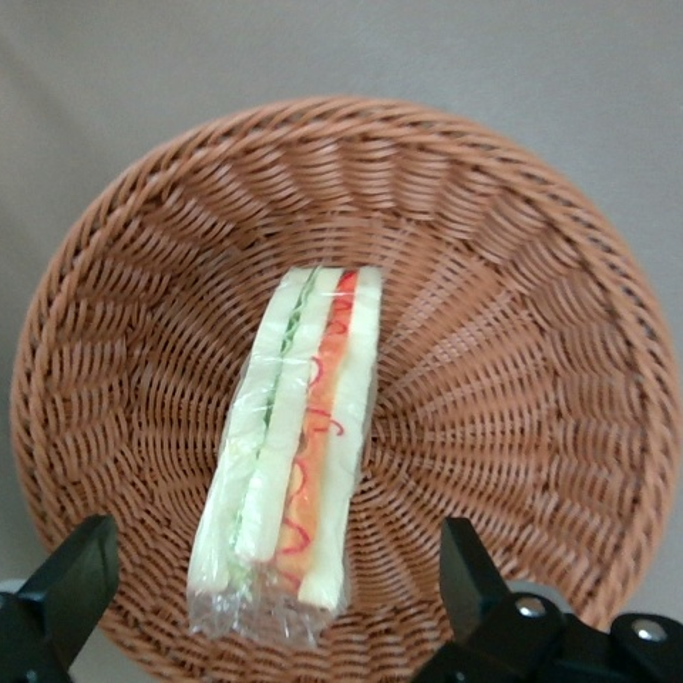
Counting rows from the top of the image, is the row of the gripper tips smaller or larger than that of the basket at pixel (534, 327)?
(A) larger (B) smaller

(A) larger

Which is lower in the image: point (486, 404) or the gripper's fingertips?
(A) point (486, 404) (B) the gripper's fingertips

(B) the gripper's fingertips

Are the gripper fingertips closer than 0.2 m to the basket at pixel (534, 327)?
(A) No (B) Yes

(B) Yes

